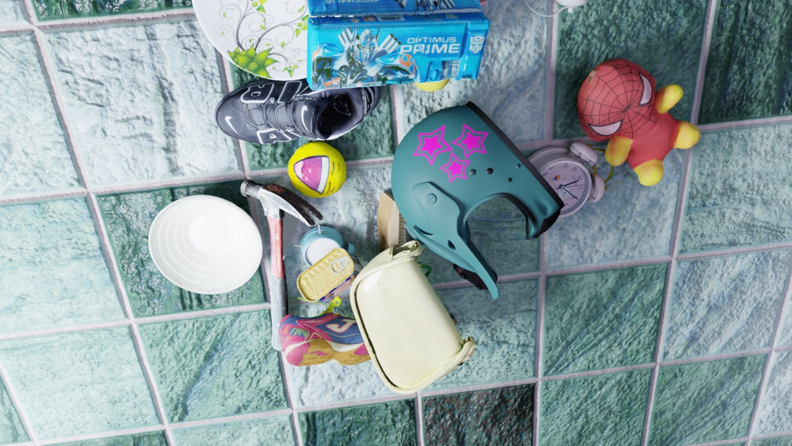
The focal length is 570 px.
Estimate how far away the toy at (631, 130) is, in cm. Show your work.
Endpoints: (601, 62), (688, 148)
Actual span ≈ 19.2 cm
Apparent span = √((688 - 601)² + (148 - 62)²) = 122 px
Distance = focal length × actual span / apparent span = 570 × 19.2 / 122 = 89.7 cm
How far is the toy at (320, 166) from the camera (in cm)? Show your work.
Endpoints: (288, 169), (346, 169)
Actual span ≈ 9.4 cm
Apparent span = 346 - 288 = 58 px
Distance = focal length × actual span / apparent span = 570 × 9.4 / 58 = 92.4 cm
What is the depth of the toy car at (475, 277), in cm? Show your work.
Endpoints: (453, 267), (497, 278)
Actual span ≈ 8.1 cm
Apparent span = √((497 - 453)² + (278 - 267)²) = 45 px
Distance = focal length × actual span / apparent span = 570 × 8.1 / 45 = 102.6 cm
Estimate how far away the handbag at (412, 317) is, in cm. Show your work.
Endpoints: (372, 258), (439, 378)
Actual span ≈ 22.1 cm
Apparent span = √((439 - 372)² + (378 - 258)²) = 137 px
Distance = focal length × actual span / apparent span = 570 × 22.1 / 137 = 91.9 cm
